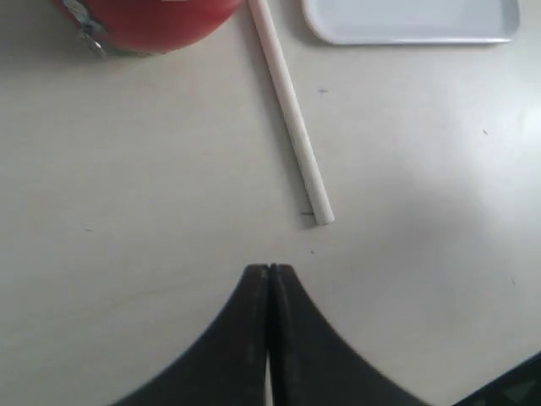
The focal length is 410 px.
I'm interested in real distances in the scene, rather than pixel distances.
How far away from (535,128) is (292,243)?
0.31 meters

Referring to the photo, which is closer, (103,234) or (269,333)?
(269,333)

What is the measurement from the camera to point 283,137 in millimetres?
337

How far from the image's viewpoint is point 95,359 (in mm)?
277

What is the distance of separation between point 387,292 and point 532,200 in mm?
205

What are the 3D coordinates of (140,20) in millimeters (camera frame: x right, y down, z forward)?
(-68, -86, 221)

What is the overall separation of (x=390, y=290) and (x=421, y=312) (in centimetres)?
4.1

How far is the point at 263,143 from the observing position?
0.33 meters

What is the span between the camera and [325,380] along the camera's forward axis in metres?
0.07

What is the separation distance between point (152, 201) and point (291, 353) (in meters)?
0.24

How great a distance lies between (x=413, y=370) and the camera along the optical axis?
37.5 cm

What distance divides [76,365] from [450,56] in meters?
0.41

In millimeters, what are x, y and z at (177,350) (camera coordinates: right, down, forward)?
(-65, 118, 297)

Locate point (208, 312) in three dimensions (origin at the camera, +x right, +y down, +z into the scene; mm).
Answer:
(-45, 94, 307)

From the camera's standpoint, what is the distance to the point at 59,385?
268 mm

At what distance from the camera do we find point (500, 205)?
1.397ft

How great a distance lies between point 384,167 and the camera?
374 millimetres

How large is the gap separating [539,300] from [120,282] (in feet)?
1.38

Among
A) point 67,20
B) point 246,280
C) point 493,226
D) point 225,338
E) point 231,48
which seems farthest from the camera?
point 493,226

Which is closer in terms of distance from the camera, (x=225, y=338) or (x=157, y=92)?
(x=225, y=338)

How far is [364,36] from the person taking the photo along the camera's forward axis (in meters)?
0.37

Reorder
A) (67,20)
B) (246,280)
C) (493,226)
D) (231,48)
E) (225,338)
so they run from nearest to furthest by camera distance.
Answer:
(225,338) < (246,280) < (67,20) < (231,48) < (493,226)

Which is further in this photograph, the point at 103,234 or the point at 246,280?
the point at 103,234
